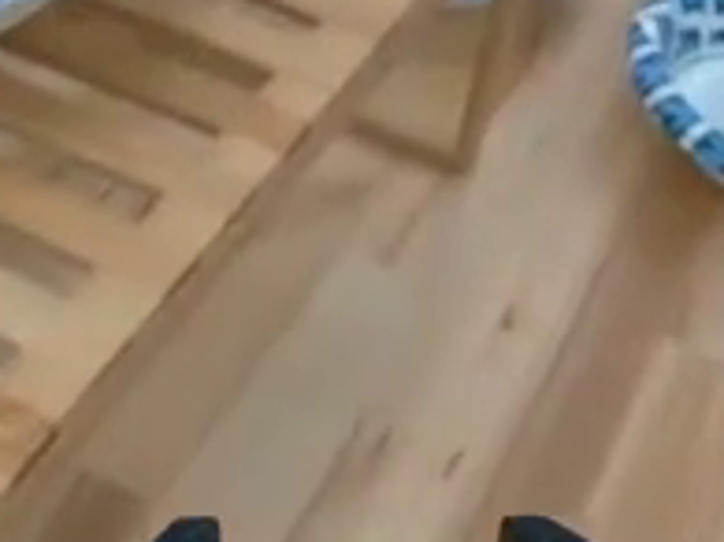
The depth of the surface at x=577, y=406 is 493 mm.
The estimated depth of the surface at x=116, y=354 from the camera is 244 mm.
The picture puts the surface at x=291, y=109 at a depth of 310 mm.
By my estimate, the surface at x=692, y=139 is 564 mm from the camera.
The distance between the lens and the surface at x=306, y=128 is 306 mm.
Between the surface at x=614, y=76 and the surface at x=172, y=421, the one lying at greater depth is the surface at x=614, y=76.
